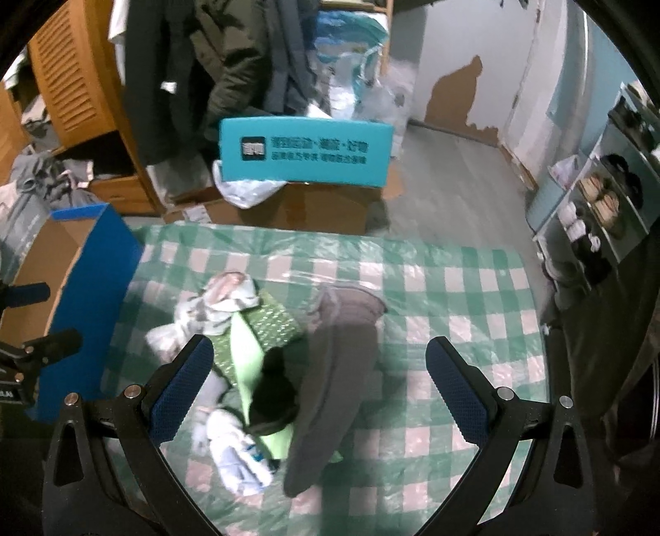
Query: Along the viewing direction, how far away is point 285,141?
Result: Approx. 17.4 inches
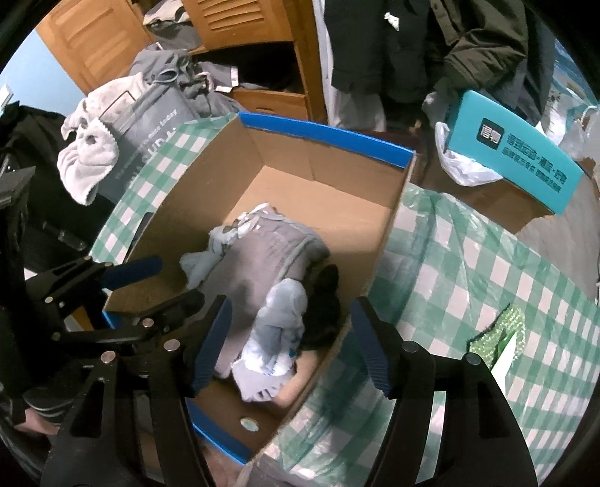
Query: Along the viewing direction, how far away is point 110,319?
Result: Approx. 7.5 inches
